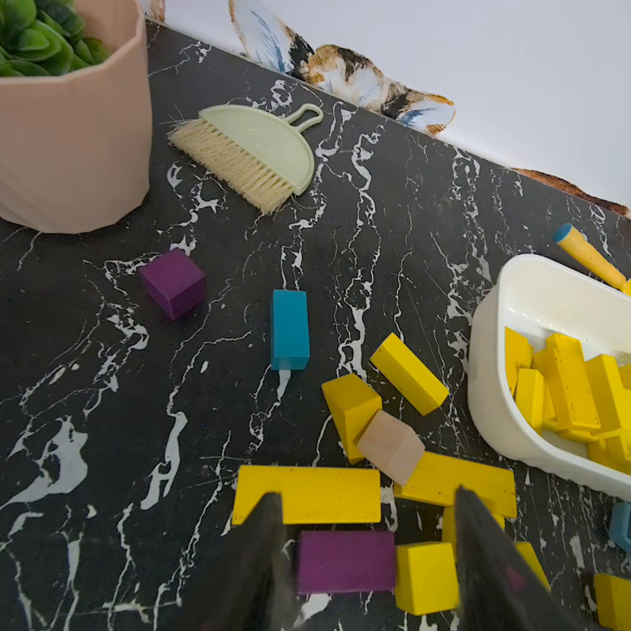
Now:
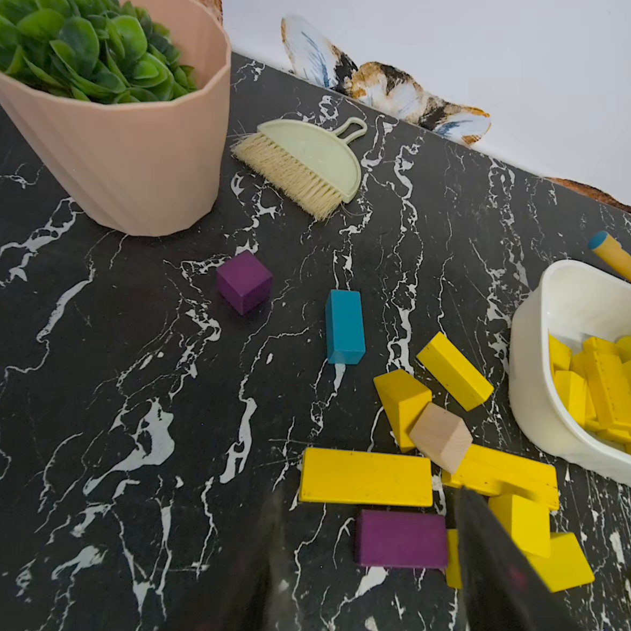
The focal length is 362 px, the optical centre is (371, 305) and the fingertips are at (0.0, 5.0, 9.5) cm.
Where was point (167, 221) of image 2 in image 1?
[84, 216]
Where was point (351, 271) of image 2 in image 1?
[300, 269]
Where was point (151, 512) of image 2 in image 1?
[55, 549]
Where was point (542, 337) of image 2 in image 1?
[499, 335]
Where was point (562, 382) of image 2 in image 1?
[524, 381]
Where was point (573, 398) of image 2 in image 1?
[534, 398]
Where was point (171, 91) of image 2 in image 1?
[71, 66]
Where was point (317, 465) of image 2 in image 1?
[253, 483]
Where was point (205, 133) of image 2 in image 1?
[117, 116]
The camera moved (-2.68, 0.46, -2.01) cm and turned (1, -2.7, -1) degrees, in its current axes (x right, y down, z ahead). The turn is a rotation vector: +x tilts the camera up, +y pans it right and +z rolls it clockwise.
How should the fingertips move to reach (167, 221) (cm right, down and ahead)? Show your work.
Same point in image 1: (84, 216)
Lens distortion: small
Corrected for the turn = (84, 216) rotated by (-1, 2.7, 1) degrees = (113, 221)
Disparity in x = 113 - 167 = -54 px
Pixels from centre = 113 - 371 = -258 px
Depth = (focal length · move right - pixels from centre · move ahead) / disparity = (362 · (-2.68) - (-258) · (-2.01)) / (-54) = (-970.16 - 518.58) / (-54) = -1488.74 / (-54) = 27.6 cm
Right of the camera ≈ -15.6 cm
Down from the camera ≈ -6.0 cm
Offset = (right, down, depth) - fingertips = (-15.6, -6.0, 27.6) - (0.0, 5.0, 9.5) = (-15.6, -11.0, 18.1) cm
If I closed now, would that point be between the fingertips? no
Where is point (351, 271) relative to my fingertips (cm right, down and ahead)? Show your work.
Same point in image 1: (300, 269)
Lens distortion: small
Corrected for the turn = (300, 269) rotated by (-1, 2.7, 1) degrees = (318, 275)
Disparity in x = 318 - 351 = -33 px
Pixels from centre = 318 - 371 = -53 px
Depth = (focal length · move right - pixels from centre · move ahead) / disparity = (362 · (-2.68) - (-53) · (-2.01)) / (-33) = (-970.16 - 106.53) / (-33) = -1076.69 / (-33) = 32.6 cm
Right of the camera ≈ -1.9 cm
Down from the camera ≈ -2.9 cm
Offset = (right, down, depth) - fingertips = (-1.9, -2.9, 32.6) - (0.0, 5.0, 9.5) = (-1.9, -7.9, 23.1) cm
If I closed now, would that point be between the fingertips? no
